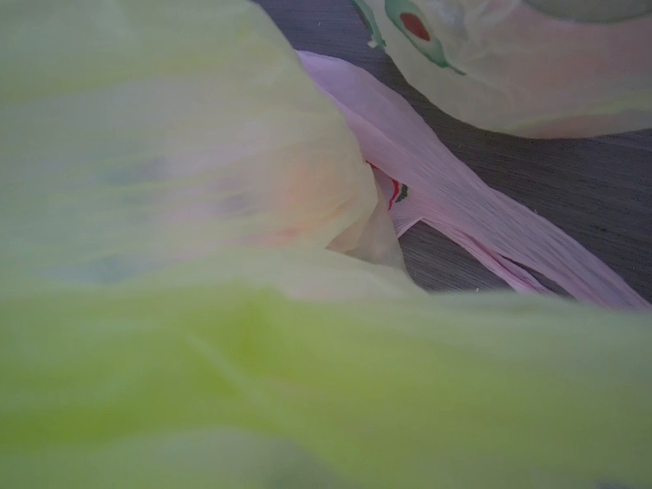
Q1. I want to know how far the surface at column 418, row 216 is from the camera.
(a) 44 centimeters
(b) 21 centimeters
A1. b

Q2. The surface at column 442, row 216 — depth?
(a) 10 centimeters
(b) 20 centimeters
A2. b

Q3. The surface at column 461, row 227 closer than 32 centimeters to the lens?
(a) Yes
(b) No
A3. a

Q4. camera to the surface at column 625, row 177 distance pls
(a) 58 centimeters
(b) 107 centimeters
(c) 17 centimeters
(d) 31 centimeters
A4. c

